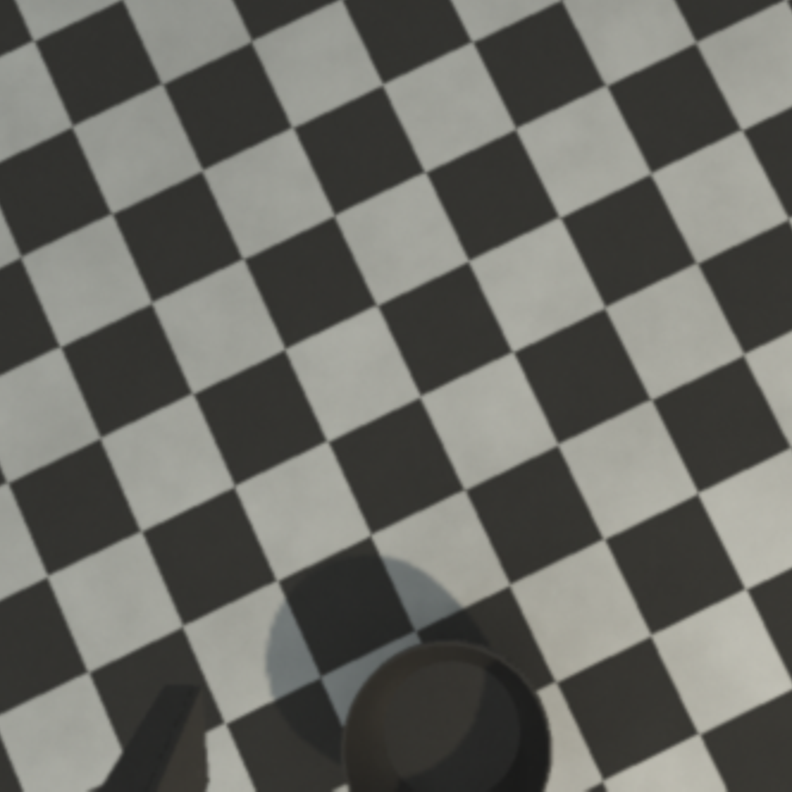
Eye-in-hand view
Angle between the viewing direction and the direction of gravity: 8 degrees
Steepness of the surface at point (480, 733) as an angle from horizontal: 0 degrees
